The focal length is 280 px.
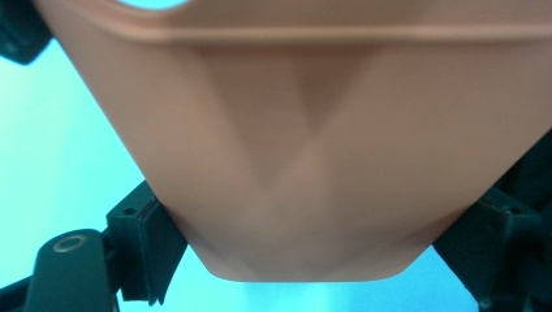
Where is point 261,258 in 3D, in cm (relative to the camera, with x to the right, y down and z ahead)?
(-0.5, 3.2, 8.8)

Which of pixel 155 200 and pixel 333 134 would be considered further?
pixel 155 200

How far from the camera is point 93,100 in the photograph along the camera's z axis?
17.8 cm

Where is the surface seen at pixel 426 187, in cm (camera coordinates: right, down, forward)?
(3.2, 0.7, 5.9)

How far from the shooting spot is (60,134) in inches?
6.93

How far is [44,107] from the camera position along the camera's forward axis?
180 mm

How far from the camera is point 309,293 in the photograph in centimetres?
14.9

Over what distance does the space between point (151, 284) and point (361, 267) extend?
64 millimetres

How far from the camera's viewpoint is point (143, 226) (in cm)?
6.4

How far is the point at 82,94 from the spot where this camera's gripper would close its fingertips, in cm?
15.6

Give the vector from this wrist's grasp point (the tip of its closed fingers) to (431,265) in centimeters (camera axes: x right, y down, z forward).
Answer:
(7.0, 4.9, 3.1)

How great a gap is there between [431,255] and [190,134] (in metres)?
0.15

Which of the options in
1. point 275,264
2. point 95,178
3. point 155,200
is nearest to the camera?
point 155,200

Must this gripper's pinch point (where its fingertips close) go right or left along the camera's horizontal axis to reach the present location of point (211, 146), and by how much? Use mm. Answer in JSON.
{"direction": "left", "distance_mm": 21}

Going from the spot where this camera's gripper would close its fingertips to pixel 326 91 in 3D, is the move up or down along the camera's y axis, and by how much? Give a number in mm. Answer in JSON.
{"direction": "up", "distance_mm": 17}

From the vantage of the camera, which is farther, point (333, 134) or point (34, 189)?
point (34, 189)

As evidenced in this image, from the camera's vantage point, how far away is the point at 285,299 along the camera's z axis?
149 mm

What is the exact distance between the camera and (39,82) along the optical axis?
0.602 ft

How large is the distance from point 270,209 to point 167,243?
0.03m

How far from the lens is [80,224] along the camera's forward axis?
16.5 centimetres

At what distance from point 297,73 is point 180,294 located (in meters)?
0.15

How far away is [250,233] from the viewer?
7.6 cm

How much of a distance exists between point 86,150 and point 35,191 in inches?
1.55

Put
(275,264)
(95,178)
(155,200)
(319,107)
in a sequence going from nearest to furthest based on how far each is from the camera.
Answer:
(319,107) < (155,200) < (275,264) < (95,178)

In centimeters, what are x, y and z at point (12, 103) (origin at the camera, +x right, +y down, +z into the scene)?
(-17.2, -3.4, 18.2)

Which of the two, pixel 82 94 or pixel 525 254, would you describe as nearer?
pixel 525 254
